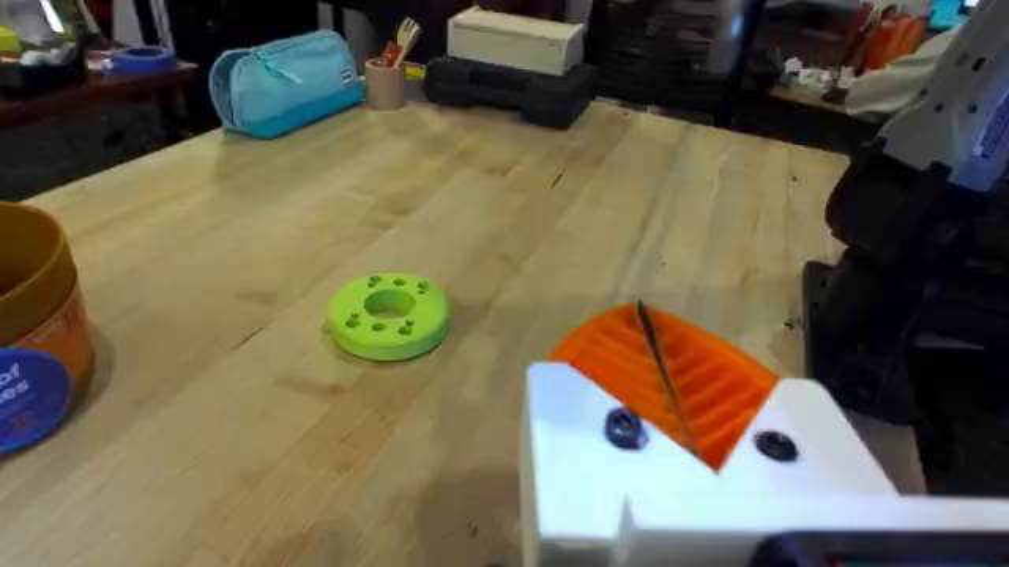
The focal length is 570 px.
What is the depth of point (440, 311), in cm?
43.4
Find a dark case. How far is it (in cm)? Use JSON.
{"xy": [552, 98], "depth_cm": 83.6}
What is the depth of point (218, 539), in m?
0.29
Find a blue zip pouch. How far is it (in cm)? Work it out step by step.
Position in the image: (287, 79)
Endpoints: (271, 43), (299, 126)
Span in the image = sqrt((299 - 271)**2 + (126 - 43)**2) = 88 px
True span ~ 10.7 cm
Depth = focal length * true span / span in the image = 570 * 10.7 / 88 = 69.3 cm
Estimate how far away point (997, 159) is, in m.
0.34
